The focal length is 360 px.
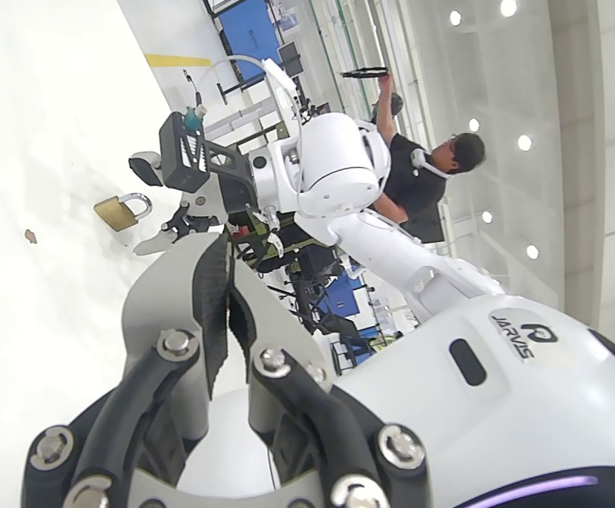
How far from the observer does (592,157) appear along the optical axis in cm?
460.8

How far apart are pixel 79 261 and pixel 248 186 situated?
0.636 ft

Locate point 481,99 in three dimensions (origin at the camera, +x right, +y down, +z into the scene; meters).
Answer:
(2.428, -2.157, 5.466)

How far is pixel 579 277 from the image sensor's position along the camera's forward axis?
543.4 cm

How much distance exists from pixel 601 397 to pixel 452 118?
6.159 meters

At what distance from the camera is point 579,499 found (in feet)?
1.099

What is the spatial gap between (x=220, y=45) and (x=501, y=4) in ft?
12.136

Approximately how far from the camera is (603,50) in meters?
3.973

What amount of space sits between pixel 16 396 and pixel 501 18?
590.6 centimetres

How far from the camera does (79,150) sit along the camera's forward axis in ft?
1.278

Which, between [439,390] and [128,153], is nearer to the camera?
[439,390]

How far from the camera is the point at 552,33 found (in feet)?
14.262

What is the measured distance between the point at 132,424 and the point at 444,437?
400 millimetres

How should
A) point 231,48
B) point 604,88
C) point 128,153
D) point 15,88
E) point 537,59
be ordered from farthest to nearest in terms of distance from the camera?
point 231,48
point 537,59
point 604,88
point 128,153
point 15,88

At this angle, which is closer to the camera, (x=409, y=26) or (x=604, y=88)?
(x=604, y=88)

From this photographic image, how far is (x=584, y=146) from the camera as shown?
4.636 m

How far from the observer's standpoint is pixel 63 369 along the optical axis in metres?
0.266

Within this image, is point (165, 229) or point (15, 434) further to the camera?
point (165, 229)

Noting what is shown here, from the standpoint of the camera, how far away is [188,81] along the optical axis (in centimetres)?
338.7

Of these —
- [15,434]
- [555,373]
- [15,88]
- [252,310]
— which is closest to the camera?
[252,310]

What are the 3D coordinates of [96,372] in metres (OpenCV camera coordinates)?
(-0.200, 0.114, 0.305)

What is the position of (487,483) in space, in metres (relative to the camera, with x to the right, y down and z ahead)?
(0.175, 0.223, 0.362)

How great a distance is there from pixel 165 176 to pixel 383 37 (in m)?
6.160
